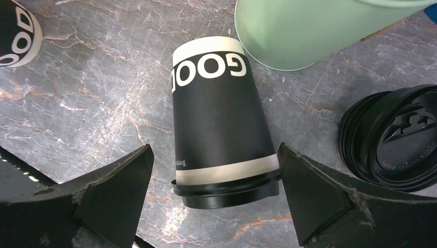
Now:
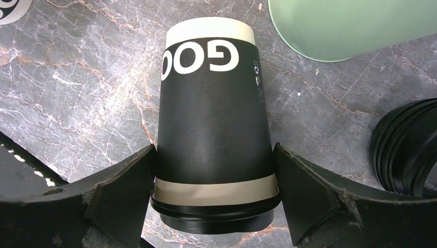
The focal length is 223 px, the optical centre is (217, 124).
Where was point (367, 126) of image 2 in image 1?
[332, 121]
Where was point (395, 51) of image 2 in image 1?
[346, 57]
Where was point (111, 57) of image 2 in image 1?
[108, 84]
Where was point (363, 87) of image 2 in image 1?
[324, 89]
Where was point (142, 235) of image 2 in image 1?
[146, 239]
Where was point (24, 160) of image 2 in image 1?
[38, 180]
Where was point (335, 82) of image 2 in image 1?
[300, 87]
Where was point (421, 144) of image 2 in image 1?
[369, 130]
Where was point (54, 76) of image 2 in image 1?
[61, 104]
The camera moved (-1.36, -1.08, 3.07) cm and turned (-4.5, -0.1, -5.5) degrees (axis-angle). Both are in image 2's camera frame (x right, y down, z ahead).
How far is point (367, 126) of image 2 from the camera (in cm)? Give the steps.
Same point in image 1: (332, 121)
Lens distortion: small
Corrected for the turn = (332, 121) rotated by (4.5, 0.1, 5.5) degrees = (333, 115)
Parallax in x = 333 − 367 = -34 px
Pixels from centre = 333 − 217 = 116 px
Depth = (focal length × move right − pixels from centre × move ahead) ÷ parallax = (223 × (-1.36) − 116 × 3.07) ÷ (-34) = (-303.28 − 356.12) ÷ (-34) = -659.4 ÷ (-34) = 19.4 cm
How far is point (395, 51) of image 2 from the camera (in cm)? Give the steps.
Same point in image 1: (346, 57)
Lens distortion: small
Corrected for the turn = (346, 57) rotated by (4.5, 0.1, 5.5) degrees = (357, 51)
Parallax in x = 357 − 395 = -38 px
Pixels from centre = 357 − 217 = 140 px
Depth = (focal length × move right − pixels from centre × move ahead) ÷ parallax = (223 × (-1.36) − 140 × 3.07) ÷ (-38) = (-303.28 − 429.8) ÷ (-38) = -733.08 ÷ (-38) = 19.3 cm
